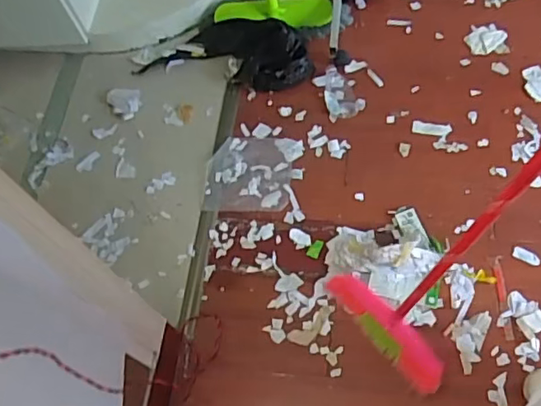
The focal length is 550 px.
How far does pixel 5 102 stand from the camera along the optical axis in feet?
5.634

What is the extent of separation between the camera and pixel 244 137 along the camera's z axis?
1.570 metres

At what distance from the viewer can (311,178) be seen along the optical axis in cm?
149.0

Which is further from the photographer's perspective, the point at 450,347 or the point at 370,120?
the point at 370,120

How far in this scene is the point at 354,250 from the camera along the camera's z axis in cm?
136.1

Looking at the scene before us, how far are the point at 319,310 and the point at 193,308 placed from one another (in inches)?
12.19

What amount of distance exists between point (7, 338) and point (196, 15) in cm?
125.4

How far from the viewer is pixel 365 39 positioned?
164.8cm

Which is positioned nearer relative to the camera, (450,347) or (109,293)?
(109,293)

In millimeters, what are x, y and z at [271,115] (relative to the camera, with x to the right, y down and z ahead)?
(8, -243, 1603)

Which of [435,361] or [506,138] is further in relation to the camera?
[506,138]

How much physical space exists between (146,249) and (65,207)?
25.6cm

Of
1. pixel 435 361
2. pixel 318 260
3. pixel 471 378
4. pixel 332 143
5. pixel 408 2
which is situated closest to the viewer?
pixel 435 361

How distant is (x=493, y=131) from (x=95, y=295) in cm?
111.1

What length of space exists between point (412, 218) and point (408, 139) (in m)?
0.246

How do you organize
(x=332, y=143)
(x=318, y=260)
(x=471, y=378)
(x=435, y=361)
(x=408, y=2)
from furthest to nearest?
(x=408, y=2) > (x=332, y=143) > (x=318, y=260) > (x=471, y=378) > (x=435, y=361)

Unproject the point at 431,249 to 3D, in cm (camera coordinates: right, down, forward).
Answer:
(39.8, 11.4, 133.2)

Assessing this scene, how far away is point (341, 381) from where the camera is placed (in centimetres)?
124.0

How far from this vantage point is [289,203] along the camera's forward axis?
4.782 ft

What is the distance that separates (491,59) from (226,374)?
3.739 ft

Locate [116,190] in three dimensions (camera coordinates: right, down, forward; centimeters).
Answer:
(-40.7, -2.9, 154.3)

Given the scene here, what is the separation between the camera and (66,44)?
1.730 meters

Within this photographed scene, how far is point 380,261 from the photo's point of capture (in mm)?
1312
